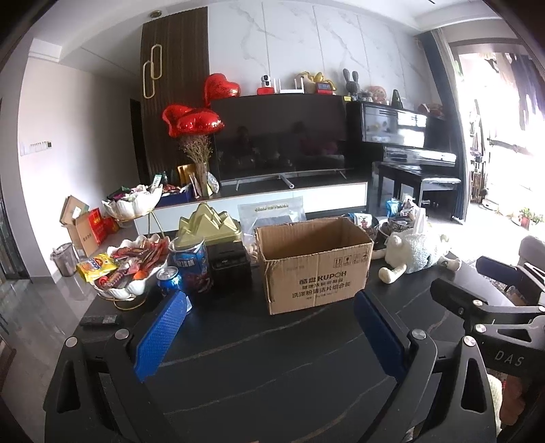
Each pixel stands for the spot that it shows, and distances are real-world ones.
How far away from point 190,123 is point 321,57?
139.4cm

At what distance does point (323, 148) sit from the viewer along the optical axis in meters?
1.725

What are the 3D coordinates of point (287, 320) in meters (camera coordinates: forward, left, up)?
(0.422, -0.038, -0.192)

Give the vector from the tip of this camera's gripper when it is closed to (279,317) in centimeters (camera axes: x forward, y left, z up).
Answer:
(30.1, -2.1, -15.3)

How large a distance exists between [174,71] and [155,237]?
1.652 m

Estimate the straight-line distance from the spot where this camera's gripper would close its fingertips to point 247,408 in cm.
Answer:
27.4

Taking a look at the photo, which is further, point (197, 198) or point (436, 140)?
point (436, 140)

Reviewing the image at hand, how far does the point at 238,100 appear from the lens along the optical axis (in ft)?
4.709

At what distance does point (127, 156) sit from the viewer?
2.815 metres

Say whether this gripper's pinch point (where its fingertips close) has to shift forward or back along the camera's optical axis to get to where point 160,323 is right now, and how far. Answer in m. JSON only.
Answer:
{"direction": "back", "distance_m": 0.042}

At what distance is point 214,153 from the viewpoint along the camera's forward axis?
5.207 ft

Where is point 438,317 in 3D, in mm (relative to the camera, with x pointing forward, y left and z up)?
(335, -391, -199)

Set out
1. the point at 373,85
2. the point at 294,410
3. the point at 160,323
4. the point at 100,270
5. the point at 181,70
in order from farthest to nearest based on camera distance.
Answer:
the point at 373,85 > the point at 181,70 > the point at 100,270 > the point at 294,410 > the point at 160,323

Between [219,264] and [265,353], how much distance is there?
257 millimetres

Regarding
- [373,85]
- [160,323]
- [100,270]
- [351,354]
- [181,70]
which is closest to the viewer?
[160,323]

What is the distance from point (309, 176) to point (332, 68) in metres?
1.136

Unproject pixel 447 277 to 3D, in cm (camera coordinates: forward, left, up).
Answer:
(44.5, -53.0, -13.6)

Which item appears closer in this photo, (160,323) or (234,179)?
(160,323)

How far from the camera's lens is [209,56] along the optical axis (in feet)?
4.334

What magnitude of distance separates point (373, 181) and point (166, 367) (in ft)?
6.003

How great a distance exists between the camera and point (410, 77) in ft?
5.029

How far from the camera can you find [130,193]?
50.0 centimetres

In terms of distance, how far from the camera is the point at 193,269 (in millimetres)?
478

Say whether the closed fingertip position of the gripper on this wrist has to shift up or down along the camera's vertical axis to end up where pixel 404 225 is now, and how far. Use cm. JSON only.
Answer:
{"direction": "up", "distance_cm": 5.7}

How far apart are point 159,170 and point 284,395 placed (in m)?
1.901

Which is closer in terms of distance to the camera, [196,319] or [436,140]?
[196,319]

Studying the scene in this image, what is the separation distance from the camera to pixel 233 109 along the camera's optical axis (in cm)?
146.4
